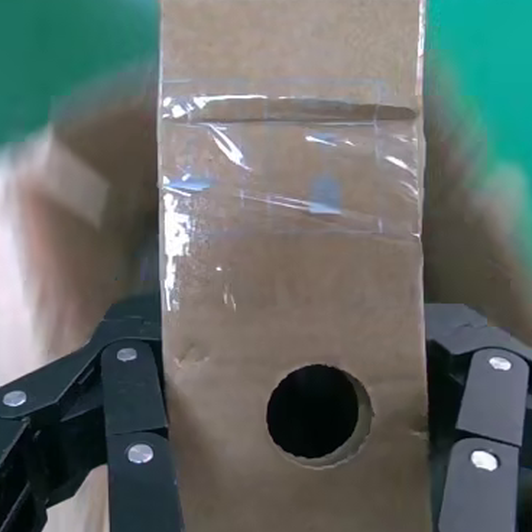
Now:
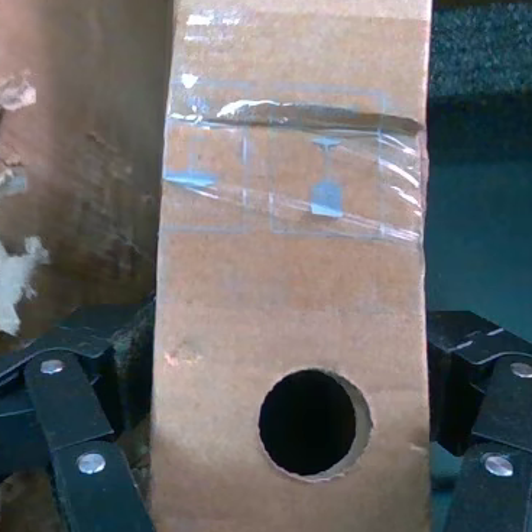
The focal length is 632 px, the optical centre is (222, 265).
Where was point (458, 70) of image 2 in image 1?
hidden
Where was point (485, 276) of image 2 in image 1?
hidden
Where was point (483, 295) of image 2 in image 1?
hidden
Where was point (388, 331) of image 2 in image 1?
moved
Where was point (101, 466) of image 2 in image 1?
on the gripper
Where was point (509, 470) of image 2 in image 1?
on the gripper
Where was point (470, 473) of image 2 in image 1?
on the gripper
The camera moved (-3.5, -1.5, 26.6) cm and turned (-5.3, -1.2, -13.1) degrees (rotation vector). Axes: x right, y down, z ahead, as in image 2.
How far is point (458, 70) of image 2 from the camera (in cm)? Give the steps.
Same point in image 1: hidden, so can't triangulate
Depth ≈ 20.5 cm
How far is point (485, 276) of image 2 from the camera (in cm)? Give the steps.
Same point in image 1: hidden, so can't triangulate
Depth ≈ 28.8 cm
